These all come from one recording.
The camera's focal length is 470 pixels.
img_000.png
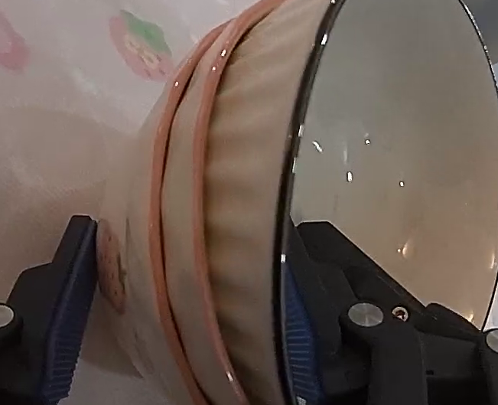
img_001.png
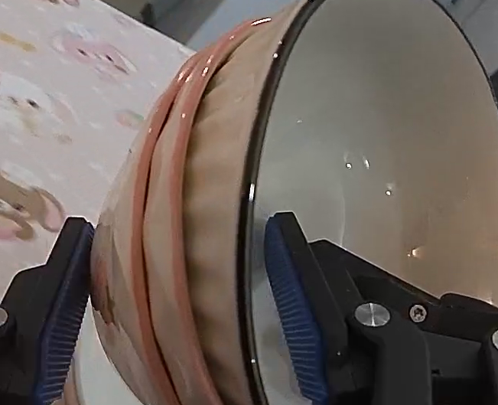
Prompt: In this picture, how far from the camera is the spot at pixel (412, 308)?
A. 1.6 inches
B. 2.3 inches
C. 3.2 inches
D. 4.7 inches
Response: D.

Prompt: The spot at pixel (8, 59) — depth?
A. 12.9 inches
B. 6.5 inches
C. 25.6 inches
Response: A.

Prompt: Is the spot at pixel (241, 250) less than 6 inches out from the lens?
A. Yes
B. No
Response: A.

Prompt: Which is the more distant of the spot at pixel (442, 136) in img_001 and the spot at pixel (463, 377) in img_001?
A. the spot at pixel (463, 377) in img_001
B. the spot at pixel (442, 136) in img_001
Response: B.

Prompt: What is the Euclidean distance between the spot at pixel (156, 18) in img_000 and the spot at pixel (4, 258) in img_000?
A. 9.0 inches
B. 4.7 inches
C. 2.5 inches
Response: B.

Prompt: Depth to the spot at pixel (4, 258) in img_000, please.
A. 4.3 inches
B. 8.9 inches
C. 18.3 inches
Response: A.

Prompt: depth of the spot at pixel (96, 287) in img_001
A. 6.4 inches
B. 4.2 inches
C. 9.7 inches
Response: B.

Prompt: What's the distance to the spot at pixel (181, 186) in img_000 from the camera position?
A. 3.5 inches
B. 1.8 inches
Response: A.

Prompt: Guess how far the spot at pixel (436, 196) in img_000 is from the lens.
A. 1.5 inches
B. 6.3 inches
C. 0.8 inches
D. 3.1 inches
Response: B.

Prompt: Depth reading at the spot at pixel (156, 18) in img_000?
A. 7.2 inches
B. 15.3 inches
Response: A.

